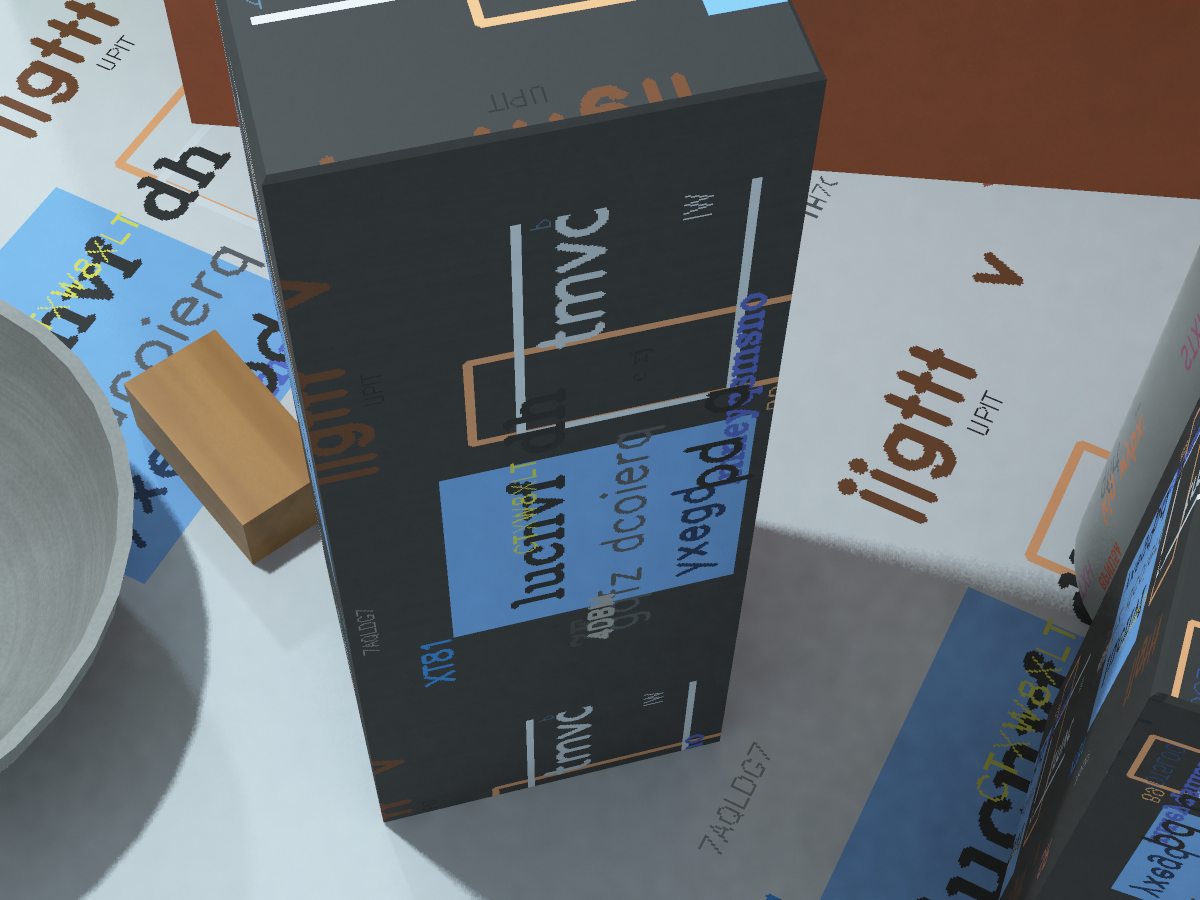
distance camera the block seen at (227, 443)
Tell me briefly.
Answer:
The depth at the block seen at (227, 443) is 0.418 m.
Distance of the spot at (133, 293) from the lens? Use a full sentence.
Answer:
As far as I can tell, the spot at (133, 293) is 0.460 m from the camera.
Depth of the box seen at (530, 354) from the viewer? Use a full sentence.
Answer:
The image puts the box seen at (530, 354) at a depth of 0.271 m.
depth of the spot at (922, 98)
Use a full sentence.
Answer:
From the lens, the spot at (922, 98) is about 0.461 m away.
how far away is the spot at (734, 773) from the camera in this shot
Use a full sentence.
Answer:
The camera is separated from the spot at (734, 773) by 0.396 m.
What's the distance from my viewpoint to the spot at (765, 254)? Use a full sentence.
Answer:
The z-distance from the camera to the spot at (765, 254) is 0.266 m.
